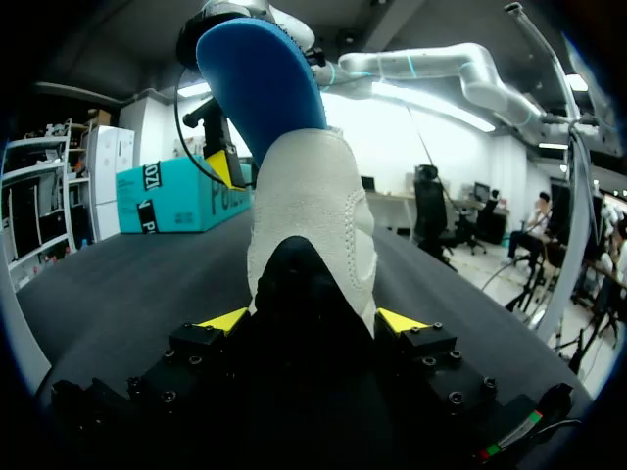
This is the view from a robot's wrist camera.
Work out how far point (449,188) is from point (181,127). I need it in m.
5.04
What is the distance between point (486,195) and point (475,266), measured point to point? I need it in m.
2.27
What is the distance between point (240,148) and point (440,154), measured point to point? I need it in m.
3.48
Need depth of point (181,127) from the camera. I need it in m.
2.72
Depth-wise, which is further back, point (240,148) or point (475,266)?
point (240,148)
Determine whether point (449,188) is positioned at a distance of less than 2 metres from the camera.
No.
